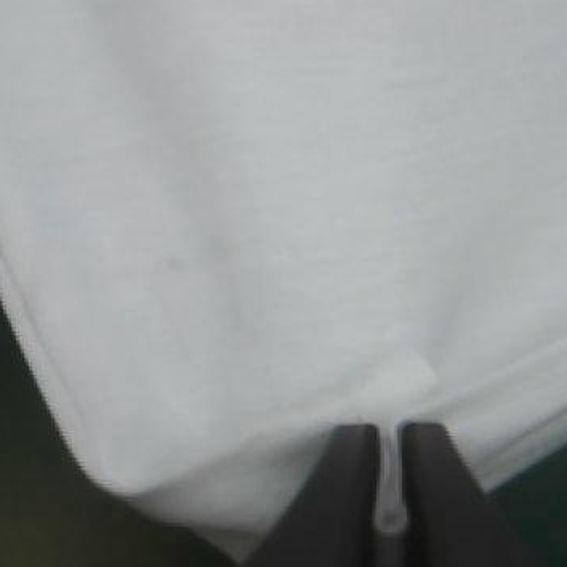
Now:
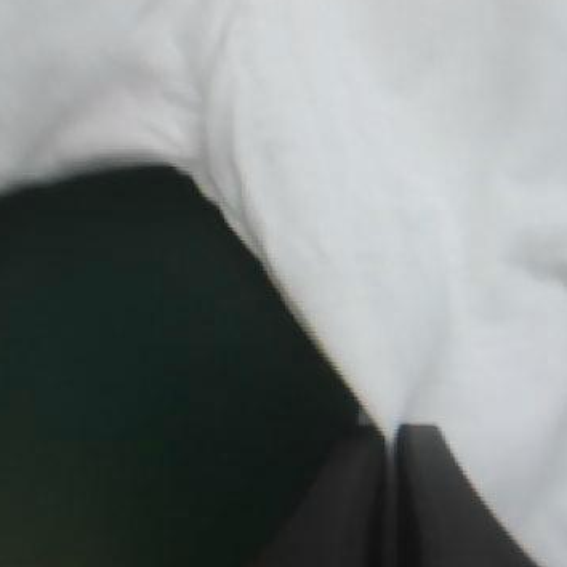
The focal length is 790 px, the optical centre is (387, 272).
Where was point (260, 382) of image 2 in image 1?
out of view
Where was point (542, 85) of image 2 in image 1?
out of view
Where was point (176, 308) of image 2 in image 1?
out of view
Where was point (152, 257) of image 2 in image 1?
out of view
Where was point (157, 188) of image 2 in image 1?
out of view
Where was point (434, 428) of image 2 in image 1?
moved
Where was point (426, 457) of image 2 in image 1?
on the gripper
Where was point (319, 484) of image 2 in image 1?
on the gripper
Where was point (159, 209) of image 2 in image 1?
out of view
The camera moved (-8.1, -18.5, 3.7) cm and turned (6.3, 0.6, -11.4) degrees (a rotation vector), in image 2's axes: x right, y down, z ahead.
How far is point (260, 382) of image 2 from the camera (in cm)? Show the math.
Same point in image 1: out of view, so can't triangulate
Depth by eye ≈ 17.5 cm
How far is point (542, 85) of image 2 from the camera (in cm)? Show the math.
Same point in image 1: out of view, so can't triangulate
Depth by eye ≈ 19.1 cm
